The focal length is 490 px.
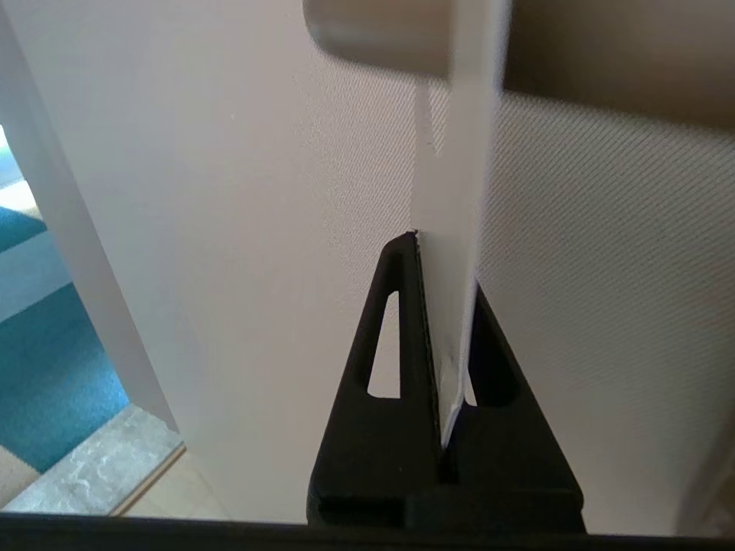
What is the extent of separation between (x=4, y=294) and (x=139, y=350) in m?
1.055

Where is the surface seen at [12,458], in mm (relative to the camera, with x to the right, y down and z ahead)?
(-840, 432, 1170)

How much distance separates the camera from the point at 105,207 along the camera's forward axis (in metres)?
0.667

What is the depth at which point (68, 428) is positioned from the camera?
48.45 inches

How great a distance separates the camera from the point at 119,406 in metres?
1.281

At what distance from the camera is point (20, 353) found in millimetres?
1461

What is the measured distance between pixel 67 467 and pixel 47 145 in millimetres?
766

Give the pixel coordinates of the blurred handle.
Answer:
(378, 30)

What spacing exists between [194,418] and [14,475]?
0.618m

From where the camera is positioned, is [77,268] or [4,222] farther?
[4,222]

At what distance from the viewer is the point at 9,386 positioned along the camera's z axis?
1.354 m

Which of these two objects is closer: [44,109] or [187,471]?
[44,109]

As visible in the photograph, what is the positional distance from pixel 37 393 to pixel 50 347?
7.38 inches

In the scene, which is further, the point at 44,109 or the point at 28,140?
the point at 28,140

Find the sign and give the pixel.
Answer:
(452,192)

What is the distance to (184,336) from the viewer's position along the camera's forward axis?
628 mm

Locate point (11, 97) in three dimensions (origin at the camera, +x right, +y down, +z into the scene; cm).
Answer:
(-51.9, -26.0, 72.4)

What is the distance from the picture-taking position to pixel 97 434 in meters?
1.202

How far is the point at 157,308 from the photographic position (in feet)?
2.239
